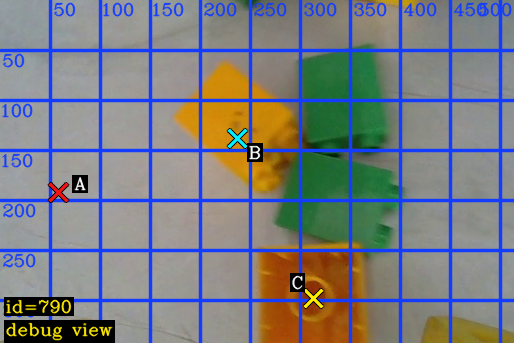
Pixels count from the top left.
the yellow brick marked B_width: 3.2 centimeters
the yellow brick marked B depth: 15.5 centimeters
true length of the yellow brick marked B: 4.7 centimeters
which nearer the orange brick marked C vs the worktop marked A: the orange brick
